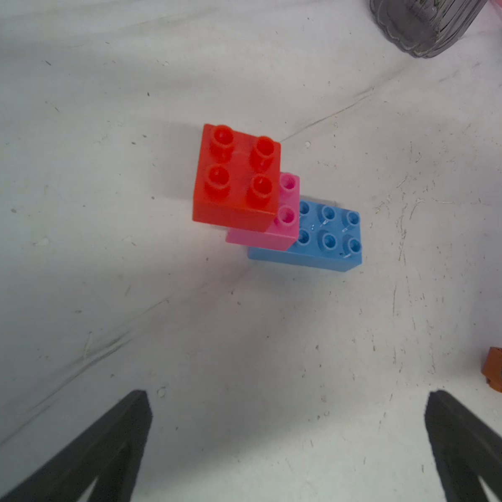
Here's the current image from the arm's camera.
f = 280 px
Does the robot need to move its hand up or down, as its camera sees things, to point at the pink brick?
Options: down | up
up

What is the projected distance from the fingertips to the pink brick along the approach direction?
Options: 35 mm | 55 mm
55 mm

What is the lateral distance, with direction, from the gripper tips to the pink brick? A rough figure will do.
5 mm left

